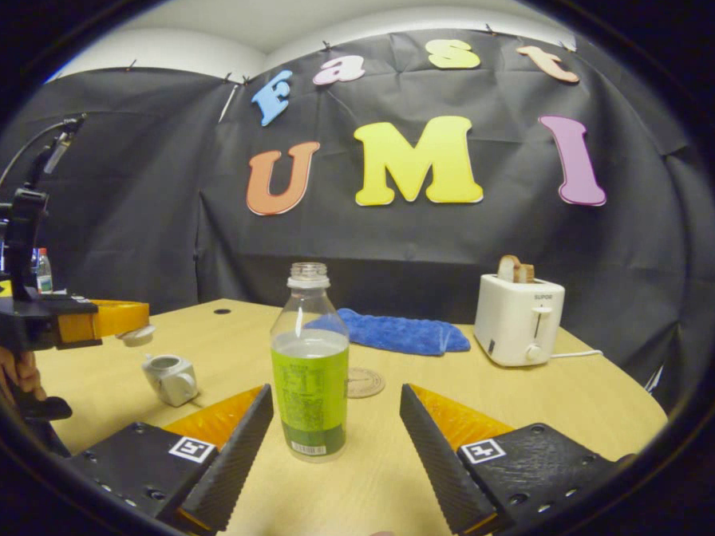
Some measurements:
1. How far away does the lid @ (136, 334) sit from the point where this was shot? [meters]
0.155 m
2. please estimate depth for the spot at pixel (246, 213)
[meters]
0.822 m
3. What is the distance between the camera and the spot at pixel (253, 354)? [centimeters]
39.0 cm
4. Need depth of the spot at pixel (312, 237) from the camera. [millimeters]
703 mm
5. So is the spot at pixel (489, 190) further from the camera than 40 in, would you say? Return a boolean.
false
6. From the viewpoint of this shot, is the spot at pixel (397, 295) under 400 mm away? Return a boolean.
false
